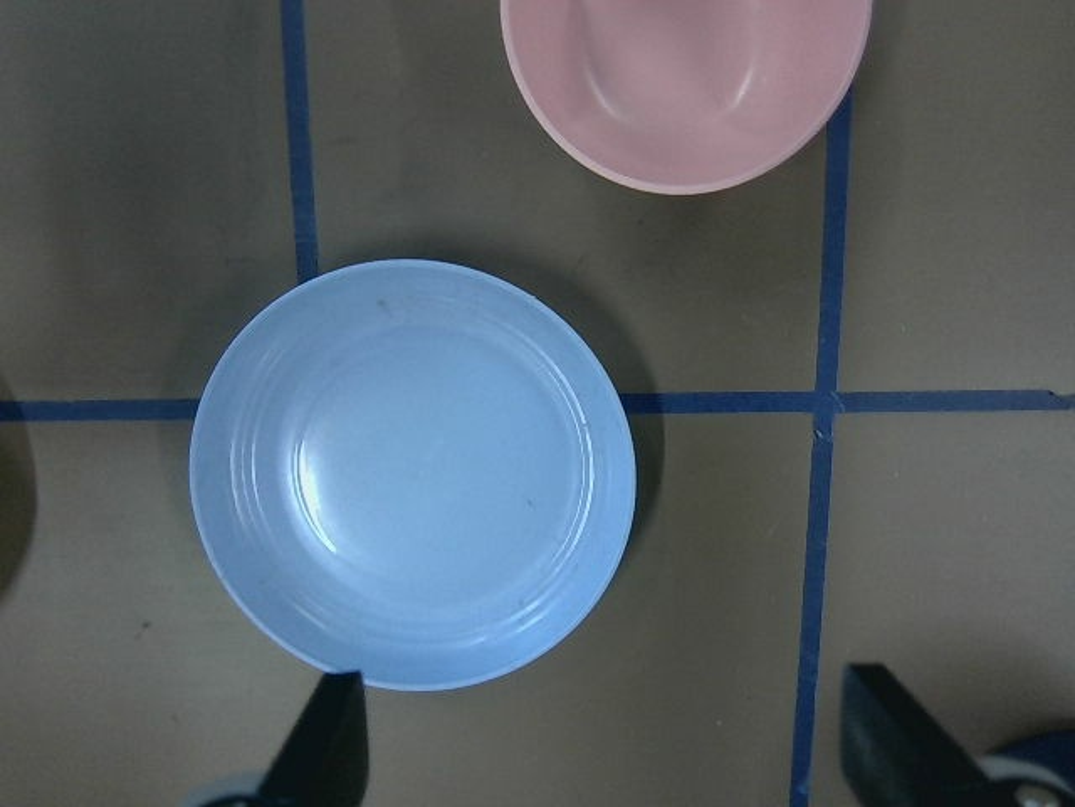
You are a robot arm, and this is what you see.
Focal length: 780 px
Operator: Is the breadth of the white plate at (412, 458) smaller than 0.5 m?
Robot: Yes
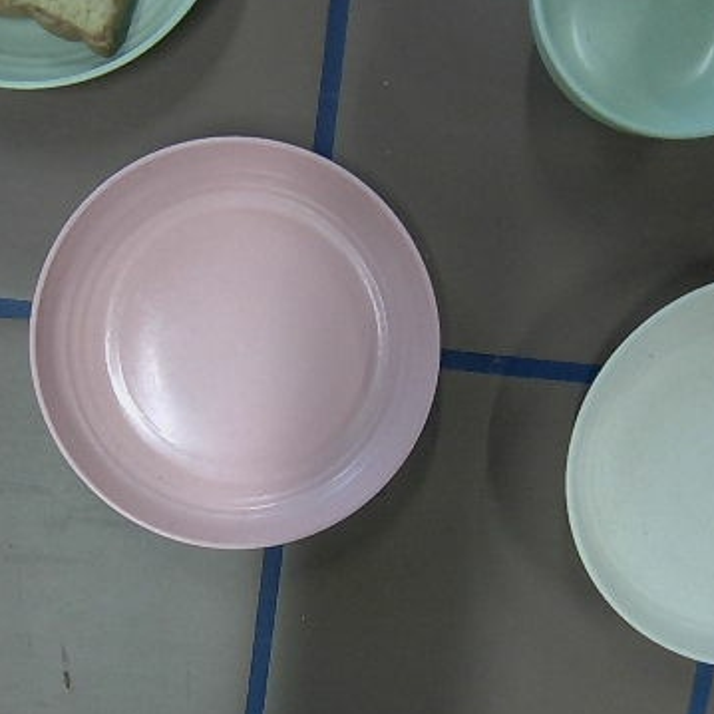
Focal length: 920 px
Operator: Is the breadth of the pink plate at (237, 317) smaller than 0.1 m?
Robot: No
